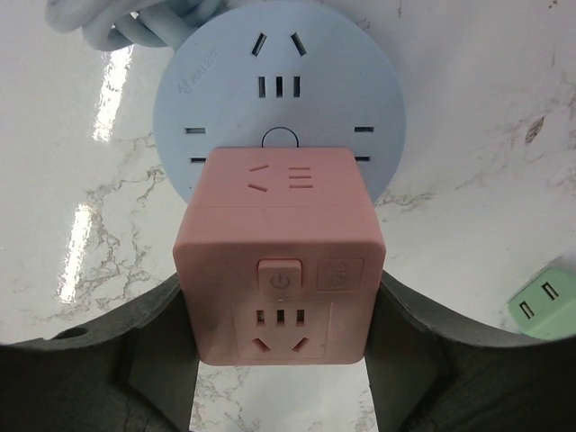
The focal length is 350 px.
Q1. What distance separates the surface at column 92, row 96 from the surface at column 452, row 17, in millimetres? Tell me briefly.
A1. roughly 160 millimeters

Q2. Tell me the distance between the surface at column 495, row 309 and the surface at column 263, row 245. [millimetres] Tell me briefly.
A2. Around 210 millimeters.

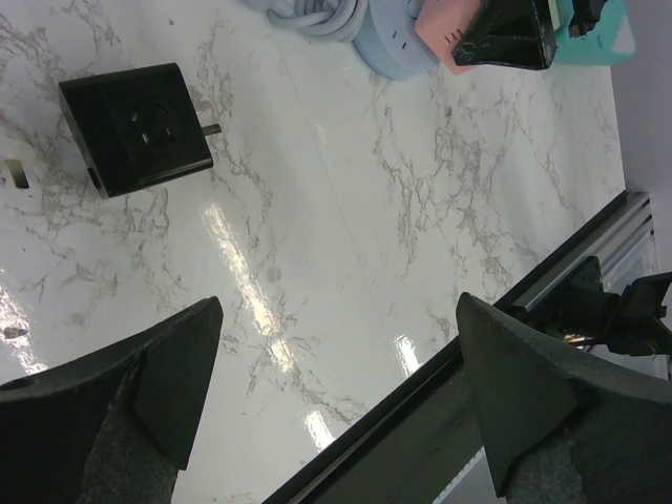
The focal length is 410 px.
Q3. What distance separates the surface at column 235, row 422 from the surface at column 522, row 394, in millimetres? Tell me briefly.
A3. roughly 277 millimeters

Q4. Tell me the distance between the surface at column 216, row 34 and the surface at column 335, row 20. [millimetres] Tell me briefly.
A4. Around 85 millimeters.

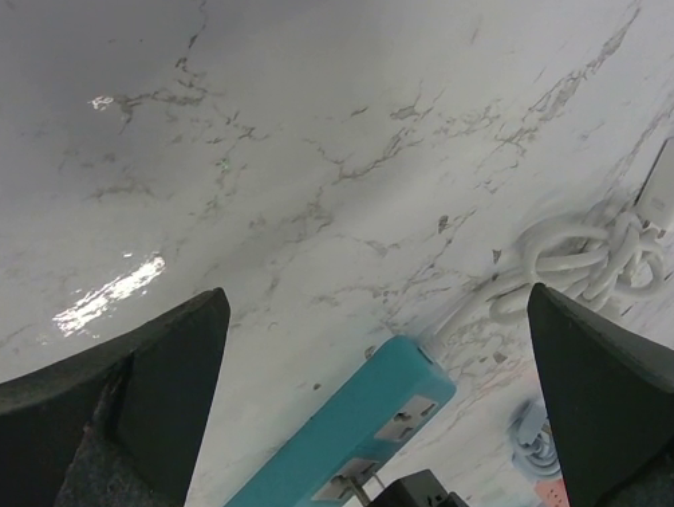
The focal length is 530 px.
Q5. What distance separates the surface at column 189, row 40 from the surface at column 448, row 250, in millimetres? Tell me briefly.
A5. roughly 170 millimeters

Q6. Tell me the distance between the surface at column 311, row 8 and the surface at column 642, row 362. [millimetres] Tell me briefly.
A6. Around 130 millimeters.

